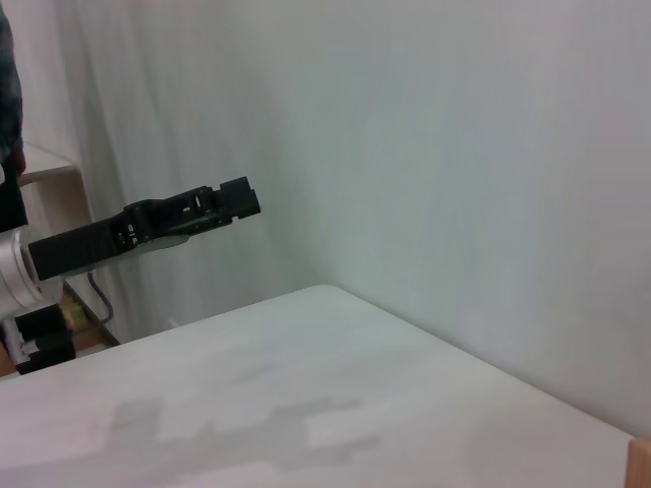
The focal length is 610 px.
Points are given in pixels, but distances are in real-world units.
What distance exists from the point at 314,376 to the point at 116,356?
0.855 ft

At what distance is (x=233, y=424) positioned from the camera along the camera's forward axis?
1.919 feet

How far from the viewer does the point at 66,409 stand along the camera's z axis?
65.0 cm

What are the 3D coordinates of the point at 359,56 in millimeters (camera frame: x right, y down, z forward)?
(29, -206, 671)

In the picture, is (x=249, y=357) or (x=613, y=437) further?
(x=249, y=357)

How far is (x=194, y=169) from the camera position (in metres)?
1.114

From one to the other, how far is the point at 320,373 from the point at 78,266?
33.3cm

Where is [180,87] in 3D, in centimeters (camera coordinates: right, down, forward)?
(-26.2, -27.3, 107.0)

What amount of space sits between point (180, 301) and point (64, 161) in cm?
73.5

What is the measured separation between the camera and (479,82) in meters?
0.549

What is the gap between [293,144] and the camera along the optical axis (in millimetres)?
830

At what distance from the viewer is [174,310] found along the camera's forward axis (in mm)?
1422

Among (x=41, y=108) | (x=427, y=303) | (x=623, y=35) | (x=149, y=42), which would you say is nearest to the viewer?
(x=623, y=35)

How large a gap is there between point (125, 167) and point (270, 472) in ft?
3.499

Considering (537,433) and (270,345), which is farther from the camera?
(270,345)

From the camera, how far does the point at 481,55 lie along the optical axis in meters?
0.539

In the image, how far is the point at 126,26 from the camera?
3.914ft

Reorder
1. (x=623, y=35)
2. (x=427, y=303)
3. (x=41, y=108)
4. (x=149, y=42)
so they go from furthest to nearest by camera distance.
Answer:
(x=41, y=108), (x=149, y=42), (x=427, y=303), (x=623, y=35)

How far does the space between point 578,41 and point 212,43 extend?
61.6 cm

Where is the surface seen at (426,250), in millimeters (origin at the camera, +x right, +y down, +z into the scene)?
(102, 6, 667)

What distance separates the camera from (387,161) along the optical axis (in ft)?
2.232

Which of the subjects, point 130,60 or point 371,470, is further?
point 130,60

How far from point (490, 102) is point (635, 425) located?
0.297 meters
